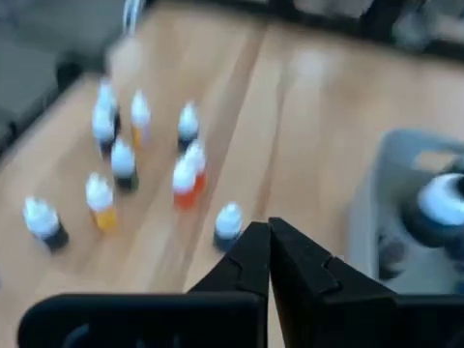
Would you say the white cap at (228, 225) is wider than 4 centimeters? no
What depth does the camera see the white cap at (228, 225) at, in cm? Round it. 21
